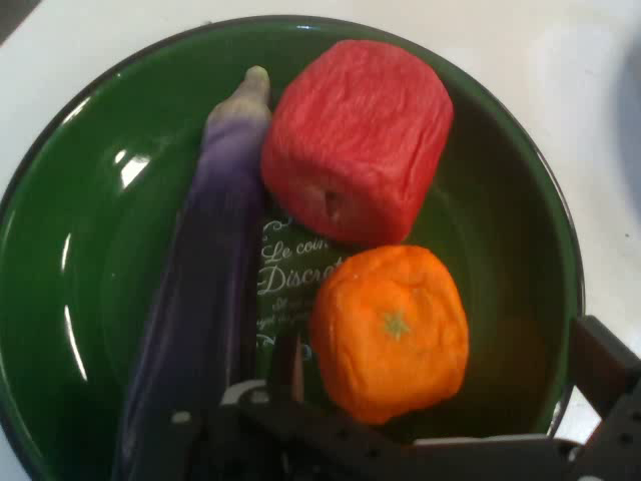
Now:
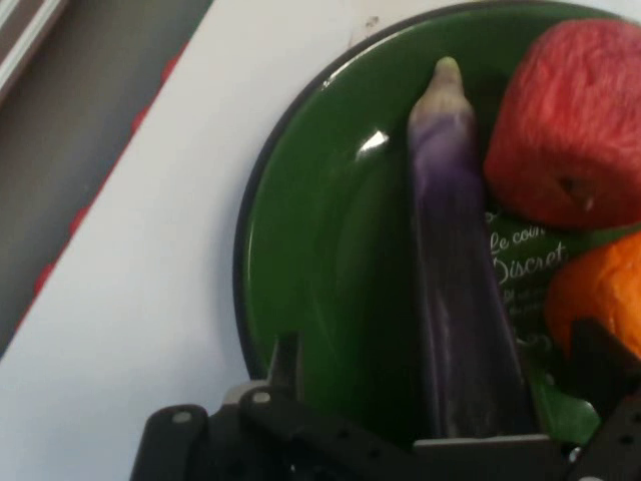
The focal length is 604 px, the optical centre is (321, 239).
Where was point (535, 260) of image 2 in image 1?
[313, 271]
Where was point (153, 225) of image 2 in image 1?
out of view
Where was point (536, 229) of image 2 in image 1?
[320, 243]
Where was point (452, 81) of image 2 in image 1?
[257, 89]
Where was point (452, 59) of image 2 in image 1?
[262, 69]
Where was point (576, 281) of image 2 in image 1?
[321, 290]
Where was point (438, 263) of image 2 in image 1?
[187, 257]
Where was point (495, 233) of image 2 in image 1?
[280, 242]
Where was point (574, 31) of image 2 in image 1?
[345, 50]
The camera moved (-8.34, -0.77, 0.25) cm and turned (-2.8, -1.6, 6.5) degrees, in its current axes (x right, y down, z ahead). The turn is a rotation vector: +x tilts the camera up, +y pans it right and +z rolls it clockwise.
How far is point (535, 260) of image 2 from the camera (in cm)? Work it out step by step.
In image 1: (313, 271)
Lens distortion: small
Without the rotation = (313, 271) rotated by (2.8, 1.6, -6.5) degrees = (332, 241)
Disparity in x = 332 - 535 = -203 px
Pixels from centre = 332 - 321 = 11 px
Depth = (focal length * move right - pixels from centre * move ahead) / disparity = (604 * (-8.34) - 11 * 0.25) / (-203) = (-5037.36 - 2.75) / (-203) = -5040.11 / (-203) = 24.8 cm
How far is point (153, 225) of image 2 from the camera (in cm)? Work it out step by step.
In image 1: out of view, so can't triangulate
Estimated depth: about 26.0 cm
